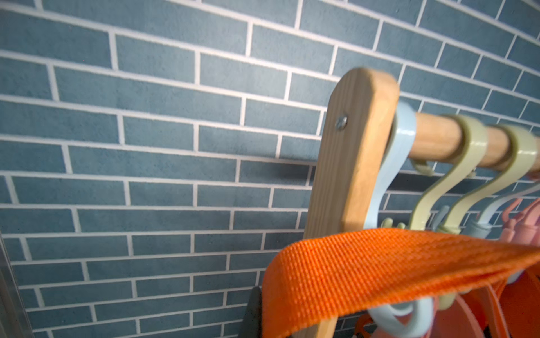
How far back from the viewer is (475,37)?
314 millimetres

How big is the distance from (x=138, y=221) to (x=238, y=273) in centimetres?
19.2

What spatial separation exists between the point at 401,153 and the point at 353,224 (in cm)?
4.9

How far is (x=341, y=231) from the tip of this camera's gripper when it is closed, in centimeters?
5.6

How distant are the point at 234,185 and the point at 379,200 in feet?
0.700

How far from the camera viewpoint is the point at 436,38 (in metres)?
0.299

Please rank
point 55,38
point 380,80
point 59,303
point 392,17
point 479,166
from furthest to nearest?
point 59,303 → point 392,17 → point 55,38 → point 479,166 → point 380,80

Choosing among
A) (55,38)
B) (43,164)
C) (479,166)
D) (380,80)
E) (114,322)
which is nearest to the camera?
(380,80)

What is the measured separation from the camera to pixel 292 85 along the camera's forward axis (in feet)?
0.890

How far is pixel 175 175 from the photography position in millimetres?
274

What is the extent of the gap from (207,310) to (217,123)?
333 millimetres

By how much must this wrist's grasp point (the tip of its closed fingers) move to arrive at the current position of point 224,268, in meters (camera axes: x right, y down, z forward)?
(-0.073, 0.101, 0.254)

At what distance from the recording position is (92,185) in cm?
25.4

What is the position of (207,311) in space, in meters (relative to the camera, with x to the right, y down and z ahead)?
(-0.110, 0.238, 0.371)

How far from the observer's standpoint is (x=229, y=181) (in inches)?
11.66

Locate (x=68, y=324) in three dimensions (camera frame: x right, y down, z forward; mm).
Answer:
(-325, 221, 311)

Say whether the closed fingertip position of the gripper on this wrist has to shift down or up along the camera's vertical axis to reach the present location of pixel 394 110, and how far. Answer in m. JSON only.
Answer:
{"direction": "up", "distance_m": 0.085}

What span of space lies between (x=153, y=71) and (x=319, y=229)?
0.251 m

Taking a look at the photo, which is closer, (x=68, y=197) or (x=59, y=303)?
(x=68, y=197)

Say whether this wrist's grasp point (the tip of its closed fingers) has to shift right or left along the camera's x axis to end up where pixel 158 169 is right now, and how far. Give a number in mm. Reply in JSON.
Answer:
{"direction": "left", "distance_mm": 149}

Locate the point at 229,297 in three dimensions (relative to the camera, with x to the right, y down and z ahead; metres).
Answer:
(-0.068, 0.214, 0.373)

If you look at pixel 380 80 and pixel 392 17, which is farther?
pixel 392 17

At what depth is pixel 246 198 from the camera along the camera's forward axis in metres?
0.313

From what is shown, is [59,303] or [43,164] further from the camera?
[59,303]

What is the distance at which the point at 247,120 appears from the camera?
27.2 cm

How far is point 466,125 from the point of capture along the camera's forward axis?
0.394 feet

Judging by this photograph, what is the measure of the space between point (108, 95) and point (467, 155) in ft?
1.120
